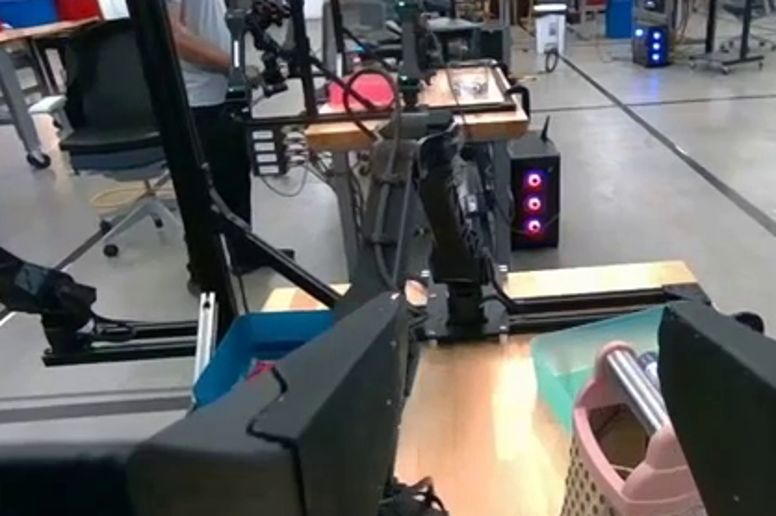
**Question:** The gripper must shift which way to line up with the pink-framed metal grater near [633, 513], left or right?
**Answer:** right

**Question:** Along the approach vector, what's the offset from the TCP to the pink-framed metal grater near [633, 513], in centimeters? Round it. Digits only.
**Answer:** 22

